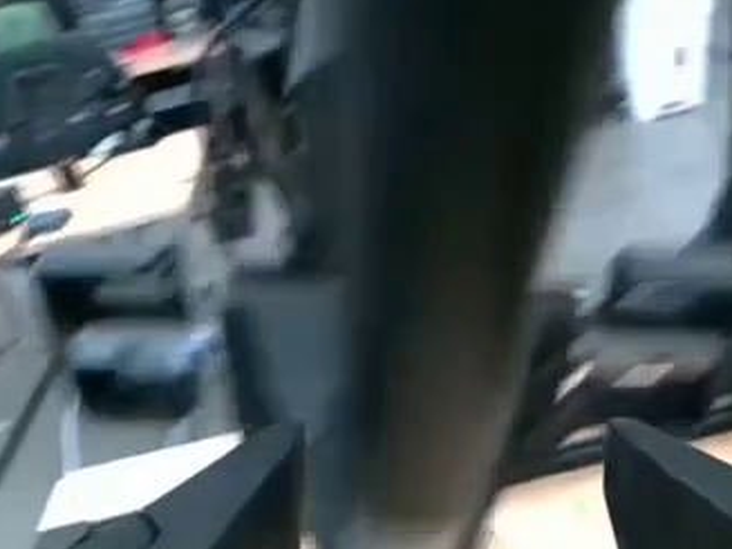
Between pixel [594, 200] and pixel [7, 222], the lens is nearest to pixel [7, 222].
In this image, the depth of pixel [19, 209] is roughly 213 cm.
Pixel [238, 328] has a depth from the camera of 17 cm.
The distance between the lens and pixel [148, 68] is 427 cm.
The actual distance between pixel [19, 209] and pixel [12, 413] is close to 104 cm.
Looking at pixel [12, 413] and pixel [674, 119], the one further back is pixel [674, 119].
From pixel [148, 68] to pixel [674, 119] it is 291 cm.
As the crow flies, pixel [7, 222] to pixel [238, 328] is 215 cm.
